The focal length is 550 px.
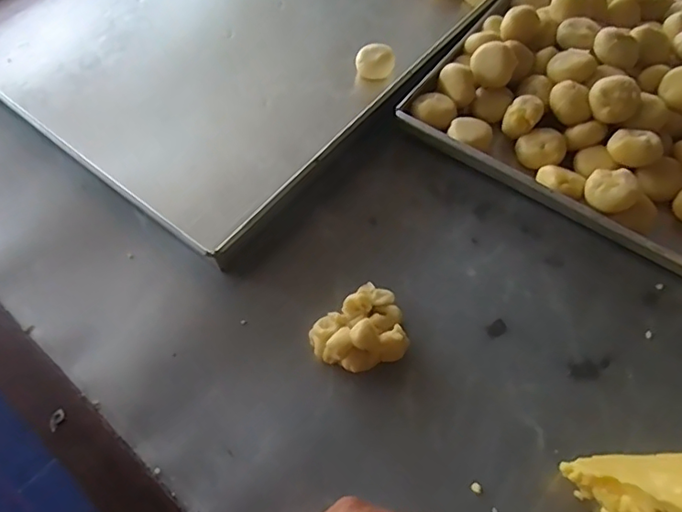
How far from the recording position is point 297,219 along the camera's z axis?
475 millimetres

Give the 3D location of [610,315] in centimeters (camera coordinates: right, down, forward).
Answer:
(21.3, 4.7, 43.2)

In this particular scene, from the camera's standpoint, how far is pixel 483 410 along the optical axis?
396mm

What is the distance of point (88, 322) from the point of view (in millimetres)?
431

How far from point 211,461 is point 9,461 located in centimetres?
97.9

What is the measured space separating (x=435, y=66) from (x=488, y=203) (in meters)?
0.151

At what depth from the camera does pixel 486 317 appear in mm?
432

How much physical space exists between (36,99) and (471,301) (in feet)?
1.600

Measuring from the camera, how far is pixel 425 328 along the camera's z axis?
0.426 m

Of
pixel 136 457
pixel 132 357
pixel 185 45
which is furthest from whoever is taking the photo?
pixel 185 45

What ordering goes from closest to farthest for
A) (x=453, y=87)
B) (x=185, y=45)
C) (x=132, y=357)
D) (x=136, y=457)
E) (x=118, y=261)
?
(x=136, y=457), (x=132, y=357), (x=118, y=261), (x=453, y=87), (x=185, y=45)

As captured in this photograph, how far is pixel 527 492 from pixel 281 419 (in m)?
0.175

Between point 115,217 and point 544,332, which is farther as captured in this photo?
point 115,217

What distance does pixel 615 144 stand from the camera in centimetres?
47.5

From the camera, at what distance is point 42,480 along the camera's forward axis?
1021mm

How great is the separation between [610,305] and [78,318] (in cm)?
42.4

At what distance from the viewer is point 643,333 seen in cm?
42.5

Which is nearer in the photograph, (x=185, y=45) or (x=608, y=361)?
(x=608, y=361)

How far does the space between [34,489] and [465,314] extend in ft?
3.177

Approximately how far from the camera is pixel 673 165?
18.51 inches

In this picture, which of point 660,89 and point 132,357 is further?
point 660,89

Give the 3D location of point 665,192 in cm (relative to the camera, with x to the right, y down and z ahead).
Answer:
(27.9, -5.5, 47.1)

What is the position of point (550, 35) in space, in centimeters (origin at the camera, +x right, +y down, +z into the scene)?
(21.0, -22.1, 54.9)
